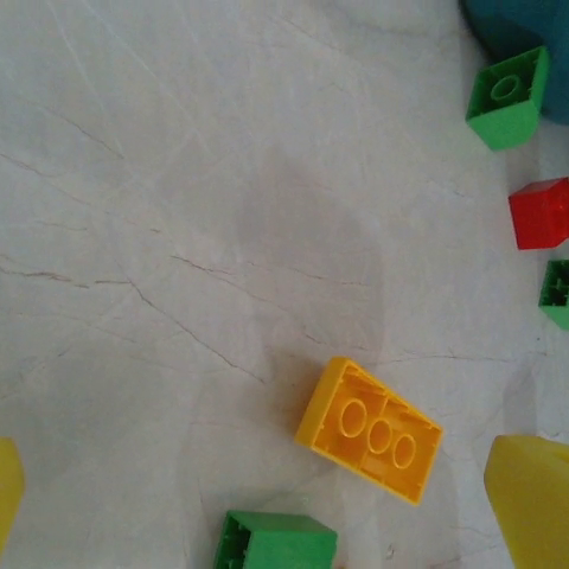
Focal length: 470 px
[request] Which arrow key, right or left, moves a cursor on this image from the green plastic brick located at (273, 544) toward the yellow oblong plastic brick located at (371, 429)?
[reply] right
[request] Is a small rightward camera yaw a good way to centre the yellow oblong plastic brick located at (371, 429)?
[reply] yes
